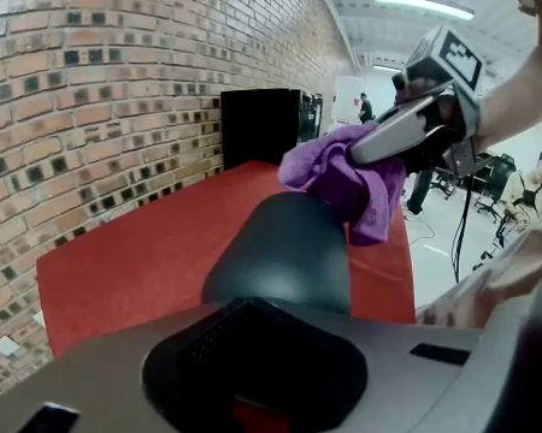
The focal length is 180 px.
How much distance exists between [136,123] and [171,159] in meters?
0.213

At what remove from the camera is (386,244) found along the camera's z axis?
0.362 m

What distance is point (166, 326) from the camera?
61mm

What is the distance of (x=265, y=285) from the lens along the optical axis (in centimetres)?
11.4

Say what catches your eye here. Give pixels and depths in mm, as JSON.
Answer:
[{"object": "kettle", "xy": [284, 251], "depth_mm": 127}]

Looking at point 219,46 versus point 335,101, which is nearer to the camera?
point 219,46

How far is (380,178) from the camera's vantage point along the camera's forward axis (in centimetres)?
17.2

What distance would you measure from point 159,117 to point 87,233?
0.499m

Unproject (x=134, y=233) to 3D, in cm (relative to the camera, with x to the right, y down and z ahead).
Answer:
(-28.0, 4.1, 31.4)

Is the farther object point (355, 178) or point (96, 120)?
point (96, 120)

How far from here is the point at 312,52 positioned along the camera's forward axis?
60.69 inches

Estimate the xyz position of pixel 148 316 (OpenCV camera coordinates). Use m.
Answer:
(-0.155, 0.136, 0.191)

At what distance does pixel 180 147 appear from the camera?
2.248 feet

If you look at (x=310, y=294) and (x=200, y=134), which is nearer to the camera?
(x=310, y=294)

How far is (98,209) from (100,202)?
27mm

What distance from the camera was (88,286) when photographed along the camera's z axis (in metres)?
0.196

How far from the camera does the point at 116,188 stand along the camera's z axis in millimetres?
500

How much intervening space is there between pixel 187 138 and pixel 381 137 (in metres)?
0.773
